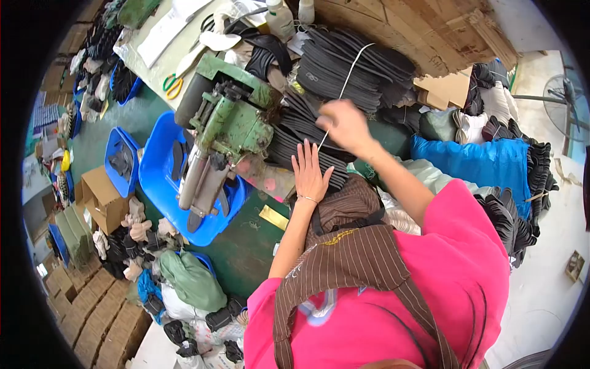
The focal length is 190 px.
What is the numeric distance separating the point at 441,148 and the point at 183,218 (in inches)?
63.83

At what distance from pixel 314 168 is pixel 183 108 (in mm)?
402

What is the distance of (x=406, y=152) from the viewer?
1.28 m

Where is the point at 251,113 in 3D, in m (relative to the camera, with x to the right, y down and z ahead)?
(-0.132, -0.167, 0.384)

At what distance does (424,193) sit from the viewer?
0.31m

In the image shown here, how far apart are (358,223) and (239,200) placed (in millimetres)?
517

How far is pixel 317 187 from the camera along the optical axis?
486 mm

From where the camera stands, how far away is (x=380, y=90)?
453mm

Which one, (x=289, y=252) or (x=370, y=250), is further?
(x=289, y=252)

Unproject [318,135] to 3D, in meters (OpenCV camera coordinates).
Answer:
(0.021, -0.147, 0.511)

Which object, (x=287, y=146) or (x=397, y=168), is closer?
(x=397, y=168)

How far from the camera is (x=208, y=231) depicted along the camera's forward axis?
84.2 cm

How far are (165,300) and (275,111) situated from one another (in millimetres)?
2470

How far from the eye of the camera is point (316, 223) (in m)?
0.44

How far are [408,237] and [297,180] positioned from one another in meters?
0.34

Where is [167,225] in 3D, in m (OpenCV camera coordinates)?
(-1.418, 0.371, 1.438)

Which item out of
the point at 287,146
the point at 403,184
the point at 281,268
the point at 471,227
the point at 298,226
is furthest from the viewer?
the point at 287,146

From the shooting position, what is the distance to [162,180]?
862 mm

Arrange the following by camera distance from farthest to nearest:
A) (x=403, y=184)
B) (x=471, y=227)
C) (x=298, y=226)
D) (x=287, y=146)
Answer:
(x=287, y=146) > (x=298, y=226) > (x=403, y=184) > (x=471, y=227)

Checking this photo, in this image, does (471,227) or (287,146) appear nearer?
(471,227)

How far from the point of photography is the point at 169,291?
5.031 feet

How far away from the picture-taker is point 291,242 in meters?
0.42

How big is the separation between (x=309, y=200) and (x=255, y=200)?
42.20 inches
